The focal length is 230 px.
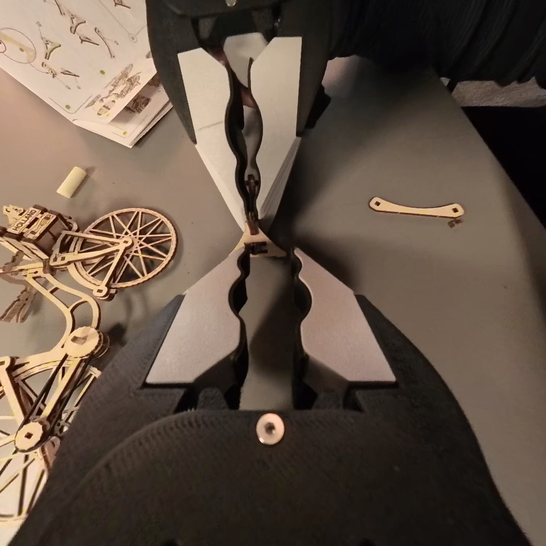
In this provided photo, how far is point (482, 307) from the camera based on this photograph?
13.2cm

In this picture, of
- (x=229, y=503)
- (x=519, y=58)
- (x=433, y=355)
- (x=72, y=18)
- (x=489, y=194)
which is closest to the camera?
(x=229, y=503)

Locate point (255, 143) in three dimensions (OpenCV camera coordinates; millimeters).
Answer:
(-15, -110, 194)

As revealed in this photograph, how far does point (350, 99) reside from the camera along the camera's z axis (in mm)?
193

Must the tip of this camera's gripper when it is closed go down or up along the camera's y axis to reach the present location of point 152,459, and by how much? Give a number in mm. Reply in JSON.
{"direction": "down", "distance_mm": 52}

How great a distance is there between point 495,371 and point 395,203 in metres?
0.112

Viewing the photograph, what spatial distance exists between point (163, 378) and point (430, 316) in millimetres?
141

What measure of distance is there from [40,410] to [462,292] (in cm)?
24.1

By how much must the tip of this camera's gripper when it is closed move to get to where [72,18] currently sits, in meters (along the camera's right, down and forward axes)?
(-0.191, -0.226, 0.065)

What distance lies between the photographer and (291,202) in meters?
0.170

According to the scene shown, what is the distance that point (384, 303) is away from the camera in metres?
0.140

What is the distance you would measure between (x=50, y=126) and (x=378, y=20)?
0.313 m

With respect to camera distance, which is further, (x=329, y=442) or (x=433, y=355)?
(x=433, y=355)

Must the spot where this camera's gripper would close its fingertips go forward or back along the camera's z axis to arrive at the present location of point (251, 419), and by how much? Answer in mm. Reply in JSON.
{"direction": "back", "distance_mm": 100}

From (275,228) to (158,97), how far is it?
0.177 metres

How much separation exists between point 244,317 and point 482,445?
13.8cm

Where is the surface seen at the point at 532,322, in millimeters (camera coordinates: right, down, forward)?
(142, 27, 126)

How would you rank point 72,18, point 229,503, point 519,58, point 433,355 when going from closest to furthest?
1. point 229,503
2. point 433,355
3. point 519,58
4. point 72,18

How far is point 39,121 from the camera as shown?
0.785ft

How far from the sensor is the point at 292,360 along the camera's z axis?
0.137 m

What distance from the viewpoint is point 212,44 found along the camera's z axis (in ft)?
0.392

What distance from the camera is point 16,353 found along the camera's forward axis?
0.529 ft

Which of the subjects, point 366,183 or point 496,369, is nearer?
point 496,369

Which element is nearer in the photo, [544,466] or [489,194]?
[544,466]

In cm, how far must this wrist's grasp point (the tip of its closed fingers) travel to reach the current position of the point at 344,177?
8.0

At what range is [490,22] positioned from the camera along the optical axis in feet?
0.545

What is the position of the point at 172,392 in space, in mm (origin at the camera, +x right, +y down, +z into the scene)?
(-27, 32, 61)
